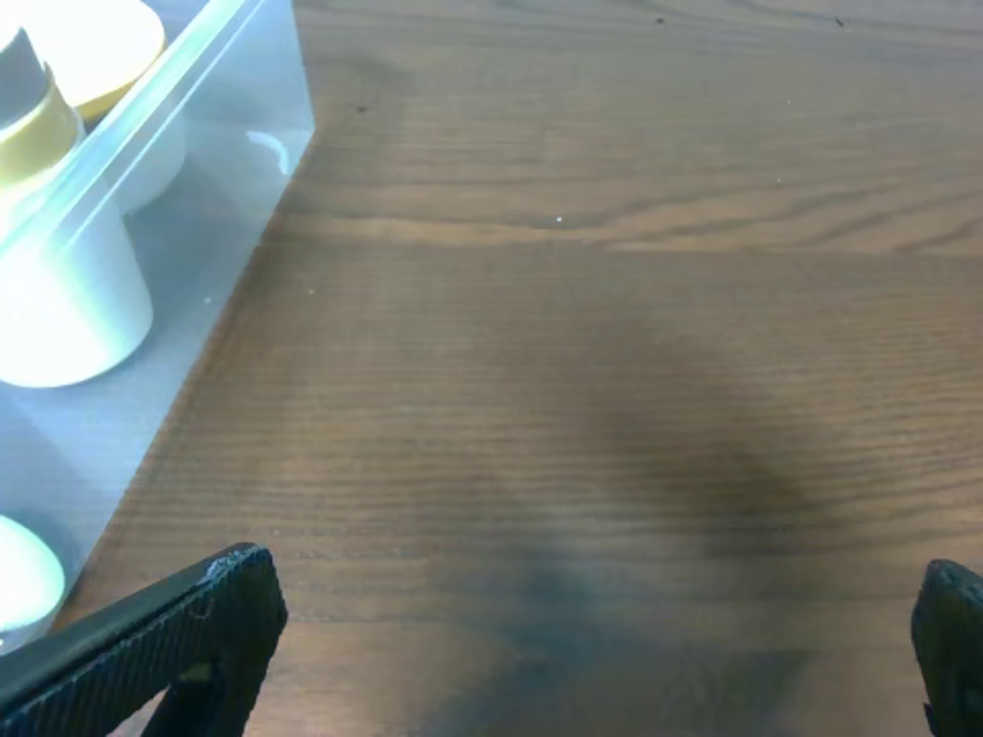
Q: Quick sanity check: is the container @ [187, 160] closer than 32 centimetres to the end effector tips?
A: Yes
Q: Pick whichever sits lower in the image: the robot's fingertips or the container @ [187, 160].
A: The robot's fingertips
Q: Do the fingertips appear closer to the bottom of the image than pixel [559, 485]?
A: Yes
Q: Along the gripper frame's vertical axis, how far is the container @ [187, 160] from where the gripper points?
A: Up: 4.2 centimetres
